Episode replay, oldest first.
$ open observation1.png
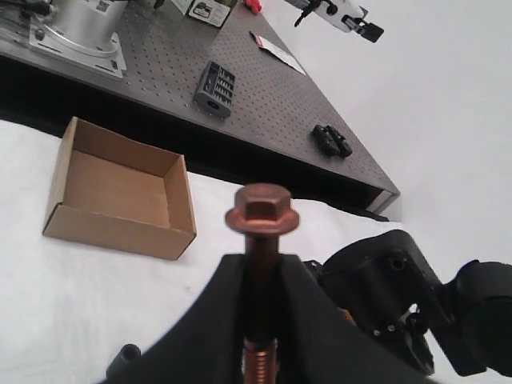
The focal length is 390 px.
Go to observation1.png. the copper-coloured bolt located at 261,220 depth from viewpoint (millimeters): 102
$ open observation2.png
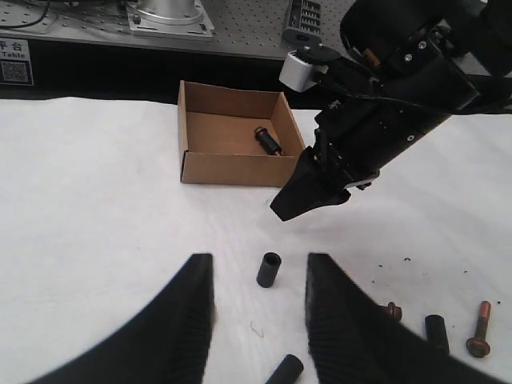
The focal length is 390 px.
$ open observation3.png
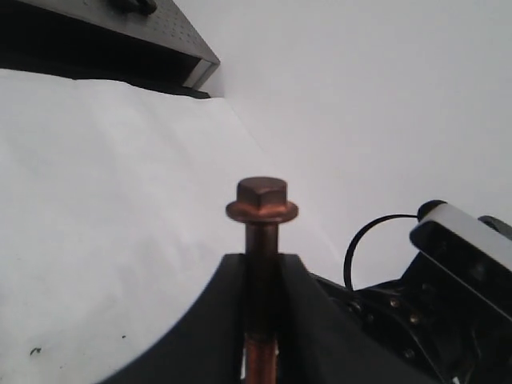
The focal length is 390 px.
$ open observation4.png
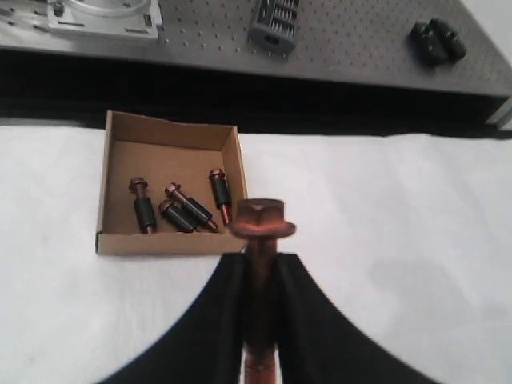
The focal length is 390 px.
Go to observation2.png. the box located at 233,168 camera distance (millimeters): 463
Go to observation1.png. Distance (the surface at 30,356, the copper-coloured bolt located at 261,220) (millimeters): 311
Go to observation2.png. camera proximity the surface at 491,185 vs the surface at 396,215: surface at 396,215
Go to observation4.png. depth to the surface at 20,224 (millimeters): 387
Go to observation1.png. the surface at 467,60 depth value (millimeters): 950
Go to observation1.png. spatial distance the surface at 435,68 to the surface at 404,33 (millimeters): 160
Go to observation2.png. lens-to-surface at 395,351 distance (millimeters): 69
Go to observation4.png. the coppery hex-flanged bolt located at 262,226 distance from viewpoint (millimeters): 109
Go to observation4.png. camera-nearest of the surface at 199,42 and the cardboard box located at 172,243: cardboard box located at 172,243
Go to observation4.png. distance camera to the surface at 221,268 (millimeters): 104
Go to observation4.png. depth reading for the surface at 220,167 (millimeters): 504
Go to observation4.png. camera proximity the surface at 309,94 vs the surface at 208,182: surface at 208,182
